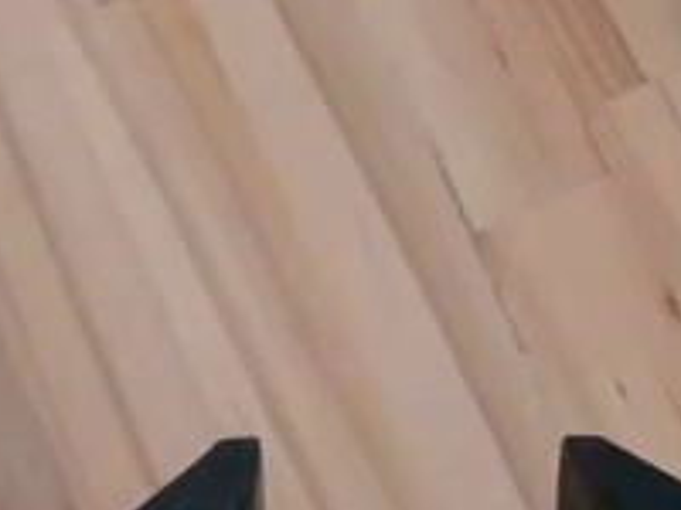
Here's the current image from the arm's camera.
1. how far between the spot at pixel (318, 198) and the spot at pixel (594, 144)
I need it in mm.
Approximately 88 mm.
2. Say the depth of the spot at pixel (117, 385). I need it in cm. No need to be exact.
Approximately 32 cm.
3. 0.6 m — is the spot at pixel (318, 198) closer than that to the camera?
Yes.
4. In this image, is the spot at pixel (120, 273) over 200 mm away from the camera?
Yes.
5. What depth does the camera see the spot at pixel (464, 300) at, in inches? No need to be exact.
Approximately 13 in.
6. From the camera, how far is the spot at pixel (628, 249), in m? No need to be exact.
Approximately 0.34 m.
